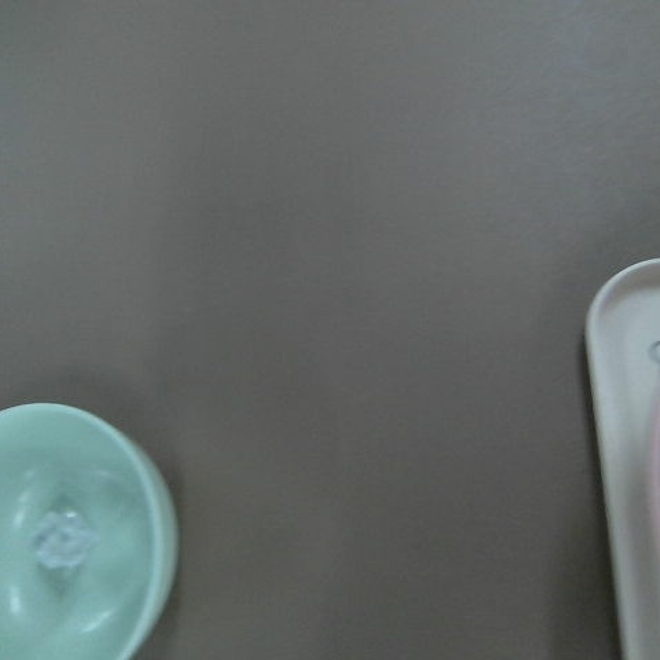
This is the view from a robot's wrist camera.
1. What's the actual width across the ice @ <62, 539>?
29 millimetres.
